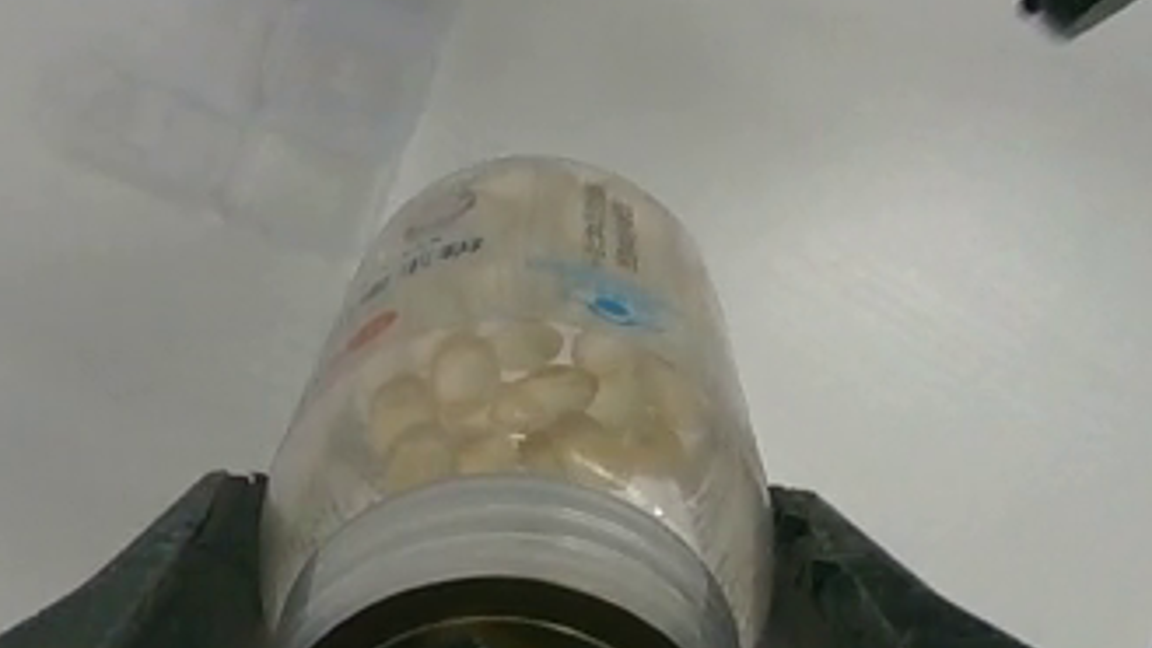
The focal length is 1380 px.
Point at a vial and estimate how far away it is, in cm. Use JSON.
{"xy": [516, 513], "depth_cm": 10.9}
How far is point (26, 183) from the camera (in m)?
0.345
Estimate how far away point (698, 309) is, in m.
0.154
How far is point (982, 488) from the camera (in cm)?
37.4
